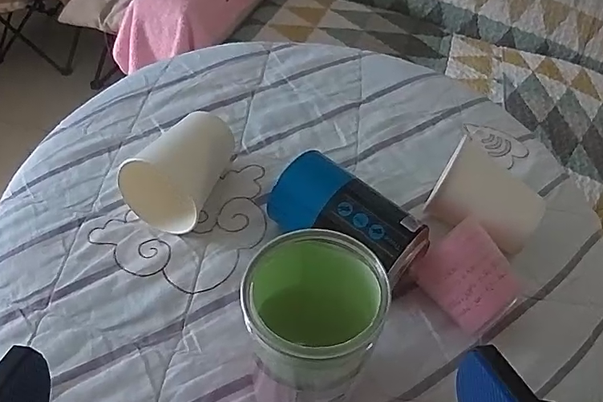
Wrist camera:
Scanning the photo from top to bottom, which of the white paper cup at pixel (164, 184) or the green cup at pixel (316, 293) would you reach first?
The white paper cup
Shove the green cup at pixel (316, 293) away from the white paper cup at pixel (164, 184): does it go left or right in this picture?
Right
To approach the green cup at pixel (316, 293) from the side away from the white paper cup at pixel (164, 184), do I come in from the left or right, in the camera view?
Right
